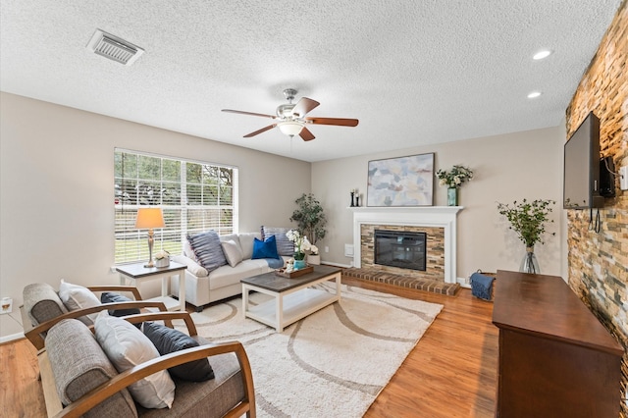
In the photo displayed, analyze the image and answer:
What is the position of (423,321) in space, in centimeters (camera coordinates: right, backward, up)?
(127, -309, -130)

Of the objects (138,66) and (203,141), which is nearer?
(138,66)

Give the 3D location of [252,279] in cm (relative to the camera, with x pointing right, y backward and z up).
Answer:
(-74, -323, -85)

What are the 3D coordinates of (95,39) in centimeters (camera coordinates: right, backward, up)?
(-150, -184, 117)

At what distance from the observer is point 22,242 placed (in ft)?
9.14

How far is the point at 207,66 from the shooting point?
220 cm

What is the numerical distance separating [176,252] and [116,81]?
99.0 inches

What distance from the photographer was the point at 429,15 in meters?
1.63

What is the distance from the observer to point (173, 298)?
3621 mm

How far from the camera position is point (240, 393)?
144 centimetres

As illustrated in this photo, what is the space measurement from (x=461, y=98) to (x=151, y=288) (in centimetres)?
458

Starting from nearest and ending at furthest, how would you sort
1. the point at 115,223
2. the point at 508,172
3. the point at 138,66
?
the point at 138,66
the point at 115,223
the point at 508,172

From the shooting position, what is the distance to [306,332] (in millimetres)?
2814

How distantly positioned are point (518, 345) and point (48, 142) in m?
4.55

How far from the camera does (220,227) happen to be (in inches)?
189

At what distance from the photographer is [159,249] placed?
12.9 ft

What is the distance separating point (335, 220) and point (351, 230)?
49cm

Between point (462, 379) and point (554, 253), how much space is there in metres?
2.94

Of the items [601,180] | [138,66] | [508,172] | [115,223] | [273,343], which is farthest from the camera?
[508,172]

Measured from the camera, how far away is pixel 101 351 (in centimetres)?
117

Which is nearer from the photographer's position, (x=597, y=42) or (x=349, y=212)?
(x=597, y=42)

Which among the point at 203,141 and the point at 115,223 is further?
the point at 203,141

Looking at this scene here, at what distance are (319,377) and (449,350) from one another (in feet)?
4.20
